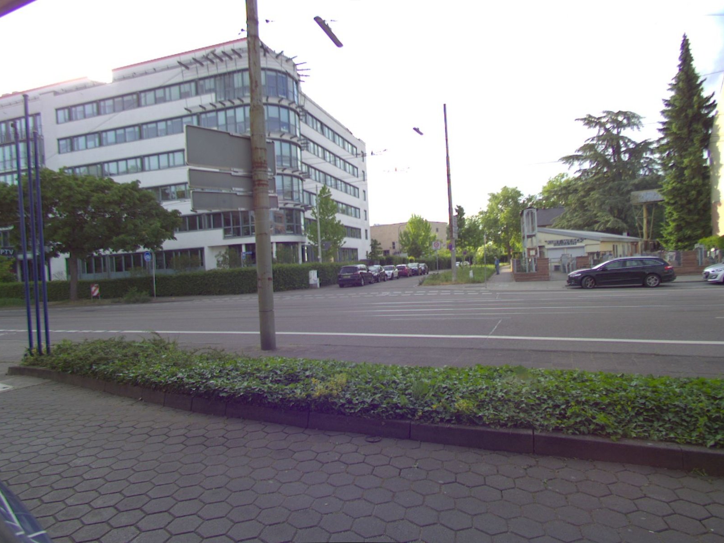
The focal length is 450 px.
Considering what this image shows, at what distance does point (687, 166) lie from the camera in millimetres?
38950

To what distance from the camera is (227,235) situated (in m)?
45.0

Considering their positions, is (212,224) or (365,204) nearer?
(212,224)

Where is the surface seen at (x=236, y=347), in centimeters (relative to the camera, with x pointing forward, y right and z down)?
(1019, -284, 168)

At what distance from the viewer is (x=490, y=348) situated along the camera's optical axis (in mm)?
9137

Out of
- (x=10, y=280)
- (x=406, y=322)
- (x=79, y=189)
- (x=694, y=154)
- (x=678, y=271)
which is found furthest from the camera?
(x=10, y=280)

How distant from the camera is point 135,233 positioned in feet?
100

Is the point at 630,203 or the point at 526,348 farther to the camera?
the point at 630,203

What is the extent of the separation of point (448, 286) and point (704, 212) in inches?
1058

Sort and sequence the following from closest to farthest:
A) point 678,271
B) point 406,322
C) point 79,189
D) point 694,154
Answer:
point 406,322 → point 678,271 → point 79,189 → point 694,154

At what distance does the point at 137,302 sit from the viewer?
30.5 metres

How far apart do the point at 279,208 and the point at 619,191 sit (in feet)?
247

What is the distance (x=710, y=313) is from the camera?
1163cm

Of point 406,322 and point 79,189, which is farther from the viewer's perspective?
point 79,189

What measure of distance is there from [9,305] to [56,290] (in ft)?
14.0

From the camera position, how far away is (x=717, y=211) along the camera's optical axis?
1448 inches

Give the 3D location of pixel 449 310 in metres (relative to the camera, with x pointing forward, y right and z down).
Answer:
(15.54, 3.00, 1.31)

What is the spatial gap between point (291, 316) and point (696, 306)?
506 inches

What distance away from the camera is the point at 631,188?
67.8 metres

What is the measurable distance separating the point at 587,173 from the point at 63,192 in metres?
75.7

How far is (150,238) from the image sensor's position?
3008 cm

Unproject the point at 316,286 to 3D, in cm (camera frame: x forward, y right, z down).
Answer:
(3483, -350, 114)

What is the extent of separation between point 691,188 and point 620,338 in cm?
3798
